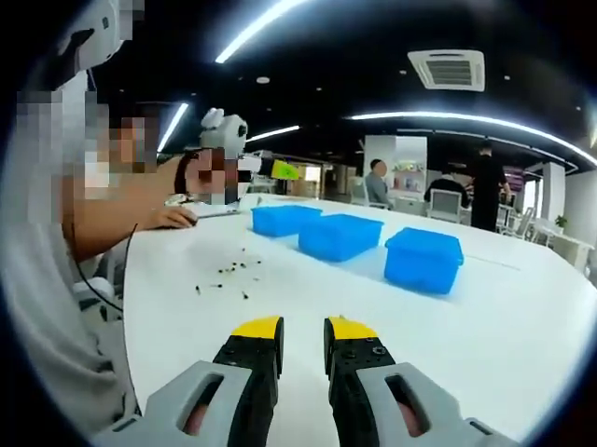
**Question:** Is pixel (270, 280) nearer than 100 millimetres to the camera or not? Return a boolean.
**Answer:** False

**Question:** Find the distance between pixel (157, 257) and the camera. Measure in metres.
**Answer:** 0.278 metres.

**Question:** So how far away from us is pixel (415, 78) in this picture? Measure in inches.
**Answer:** 72.6 inches.

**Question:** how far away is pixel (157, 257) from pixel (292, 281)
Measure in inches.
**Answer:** 9.8 inches.

